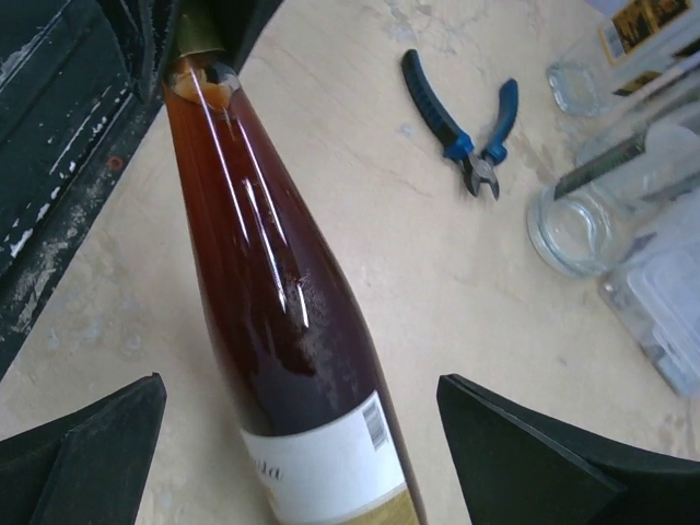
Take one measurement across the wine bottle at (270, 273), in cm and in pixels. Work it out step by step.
Physical size ≈ 5.6 cm
Opposite edges: (202, 297), (332, 253)
Size in the image = √((332 - 202)² + (297 - 253)²) = 137 px
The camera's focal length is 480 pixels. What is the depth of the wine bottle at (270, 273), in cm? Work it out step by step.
Depth = focal length · physical size / size in the image = 480 · 5.6 / 137 = 19.6 cm
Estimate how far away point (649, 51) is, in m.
0.421
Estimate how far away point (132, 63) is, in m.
0.188
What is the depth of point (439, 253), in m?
0.381
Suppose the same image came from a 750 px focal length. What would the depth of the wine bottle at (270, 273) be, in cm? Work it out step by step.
Depth = focal length · physical size / size in the image = 750 · 5.6 / 137 = 30.7 cm
